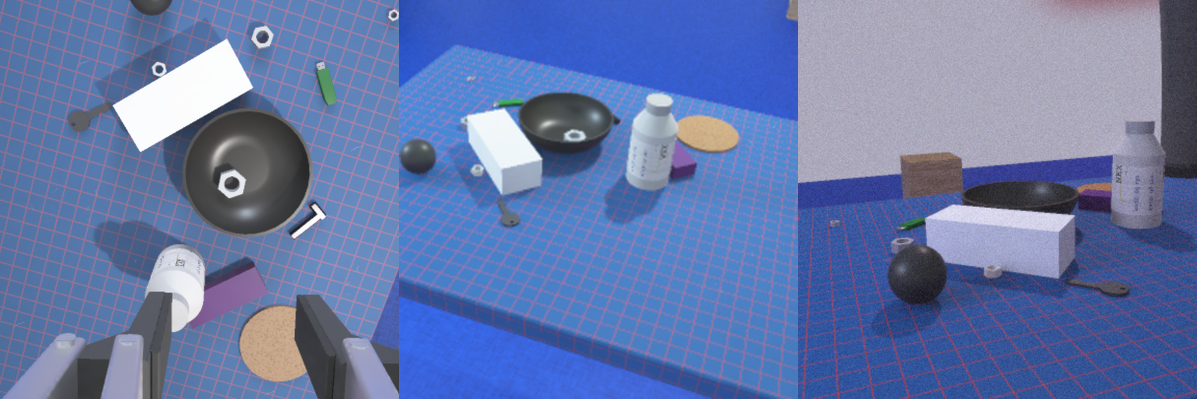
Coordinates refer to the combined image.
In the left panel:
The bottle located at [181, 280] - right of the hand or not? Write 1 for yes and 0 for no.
0
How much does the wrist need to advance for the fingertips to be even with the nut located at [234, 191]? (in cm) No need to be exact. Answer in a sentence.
The fingertips would draw level with the nut located at [234, 191] after a forward move of 30 centimetres.
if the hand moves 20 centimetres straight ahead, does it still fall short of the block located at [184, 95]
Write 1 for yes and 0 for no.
1
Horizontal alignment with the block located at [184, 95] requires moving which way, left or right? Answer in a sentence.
To bring the tool in line with the block located at [184, 95], nudge it left.
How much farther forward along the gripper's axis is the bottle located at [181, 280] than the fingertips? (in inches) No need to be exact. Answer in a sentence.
The forward distance from the fingertips along the tool axis to the bottle located at [181, 280] is 9 inches.
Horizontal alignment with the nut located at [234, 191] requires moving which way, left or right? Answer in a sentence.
From the hand's current position, the nut located at [234, 191] is to the right.
